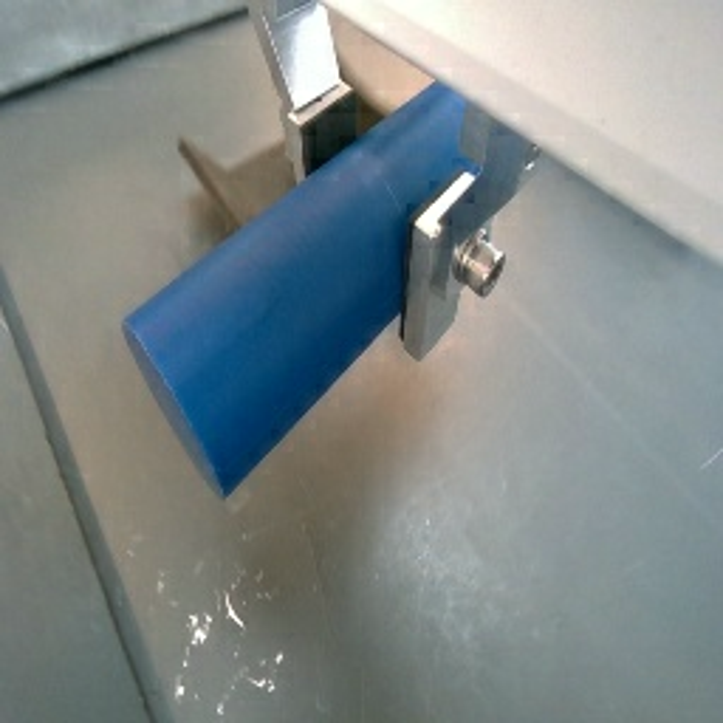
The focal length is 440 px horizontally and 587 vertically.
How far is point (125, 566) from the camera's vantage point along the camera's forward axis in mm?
199

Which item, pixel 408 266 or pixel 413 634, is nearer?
pixel 408 266

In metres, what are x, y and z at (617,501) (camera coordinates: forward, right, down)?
(0.225, 0.136, 0.054)

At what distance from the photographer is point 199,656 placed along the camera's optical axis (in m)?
0.185

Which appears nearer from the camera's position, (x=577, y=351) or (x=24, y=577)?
(x=24, y=577)

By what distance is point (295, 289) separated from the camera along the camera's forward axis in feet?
0.341

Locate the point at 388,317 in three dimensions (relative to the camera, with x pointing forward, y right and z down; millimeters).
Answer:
(125, 10, -9)

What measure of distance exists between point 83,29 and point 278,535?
35.2cm

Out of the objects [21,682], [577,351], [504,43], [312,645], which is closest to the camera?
[504,43]

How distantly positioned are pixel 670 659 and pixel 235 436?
0.693 feet

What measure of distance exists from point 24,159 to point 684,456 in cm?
44.8

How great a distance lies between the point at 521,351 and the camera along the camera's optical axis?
263 millimetres

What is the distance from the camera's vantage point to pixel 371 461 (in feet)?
0.747

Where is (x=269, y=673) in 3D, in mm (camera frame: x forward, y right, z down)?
(184, -35, 99)

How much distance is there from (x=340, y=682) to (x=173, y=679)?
0.069m

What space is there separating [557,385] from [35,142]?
0.381m

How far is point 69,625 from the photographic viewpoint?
0.554 feet

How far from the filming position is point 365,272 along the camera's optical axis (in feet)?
0.371

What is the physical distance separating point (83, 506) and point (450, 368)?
0.647 ft

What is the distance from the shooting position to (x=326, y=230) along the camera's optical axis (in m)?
0.110

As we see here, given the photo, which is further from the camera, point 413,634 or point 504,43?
point 413,634

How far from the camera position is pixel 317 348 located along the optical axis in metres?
0.107

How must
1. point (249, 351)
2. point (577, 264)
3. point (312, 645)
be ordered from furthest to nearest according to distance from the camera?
point (577, 264), point (312, 645), point (249, 351)
